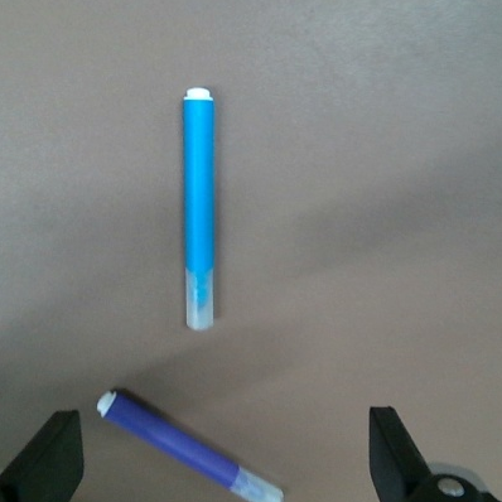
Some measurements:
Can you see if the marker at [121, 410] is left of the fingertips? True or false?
true
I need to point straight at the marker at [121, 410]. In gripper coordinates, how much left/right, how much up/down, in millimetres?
Left: 68 mm, down: 55 mm.
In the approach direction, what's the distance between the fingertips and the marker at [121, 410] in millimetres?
Approximately 118 mm.
